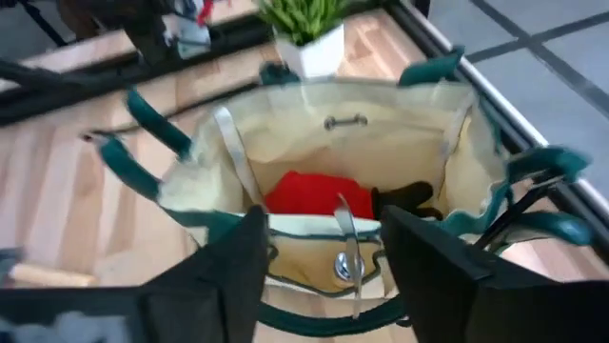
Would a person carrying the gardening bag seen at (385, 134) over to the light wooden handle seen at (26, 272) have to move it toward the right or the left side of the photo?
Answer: left
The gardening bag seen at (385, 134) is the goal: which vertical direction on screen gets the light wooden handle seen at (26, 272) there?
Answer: up
